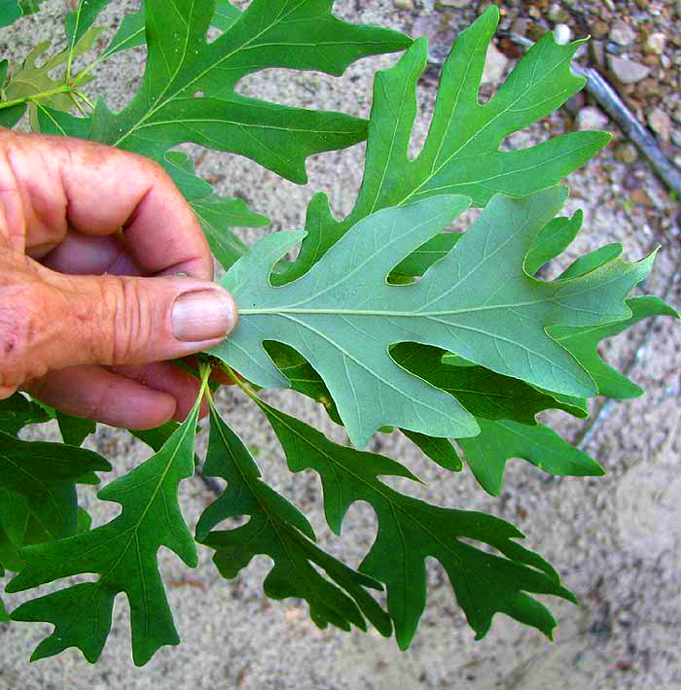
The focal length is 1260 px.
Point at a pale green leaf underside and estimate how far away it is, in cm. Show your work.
Position in the image: (422, 312)
Endpoints: (212, 351), (648, 269)
Size in pixels = sqrt((648 - 212)^2 + (351 - 269)^2) = 444 px
Real size ≈ 10.9 cm
Distance = focal length * real size / size in pixels = 1260 * 10.9 / 444 = 30.9 cm
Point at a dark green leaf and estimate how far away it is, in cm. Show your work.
Position in the image: (457, 137)
Endpoints: (276, 277), (580, 44)
Size in pixels = sqrt((580 - 276)^2 + (277 - 44)^2) = 383 px
Real size ≈ 10.1 cm
Distance = focal length * real size / size in pixels = 1260 * 10.1 / 383 = 33.2 cm
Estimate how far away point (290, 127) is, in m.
0.347
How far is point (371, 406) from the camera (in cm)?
31.2
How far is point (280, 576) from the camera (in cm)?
38.2
